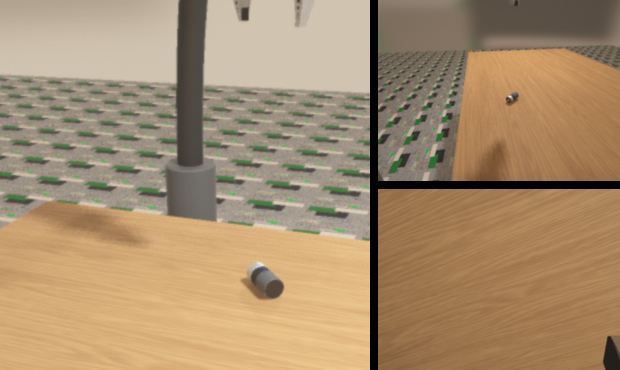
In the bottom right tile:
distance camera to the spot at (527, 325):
20.0in
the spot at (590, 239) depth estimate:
16.2in
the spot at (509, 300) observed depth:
18.9in
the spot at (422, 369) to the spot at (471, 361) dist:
3.9in
